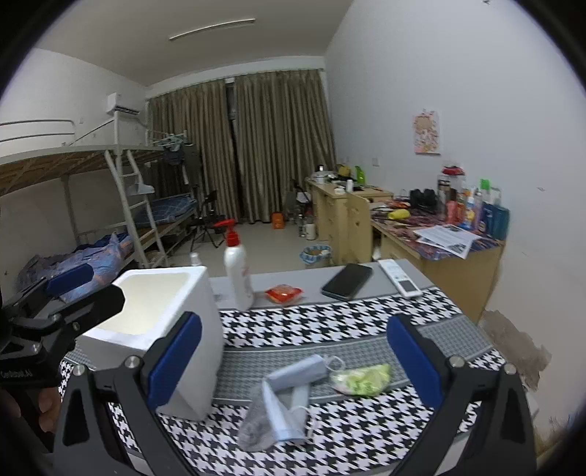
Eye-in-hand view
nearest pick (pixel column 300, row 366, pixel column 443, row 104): Pixel column 300, row 366.
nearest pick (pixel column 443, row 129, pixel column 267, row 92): Pixel column 443, row 129.
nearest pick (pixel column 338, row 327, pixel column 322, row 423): Pixel column 322, row 423.
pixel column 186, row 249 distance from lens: 298 cm.
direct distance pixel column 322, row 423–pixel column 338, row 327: 20 cm.
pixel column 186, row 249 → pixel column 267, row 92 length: 290 cm.
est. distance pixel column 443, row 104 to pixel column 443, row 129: 16 cm.
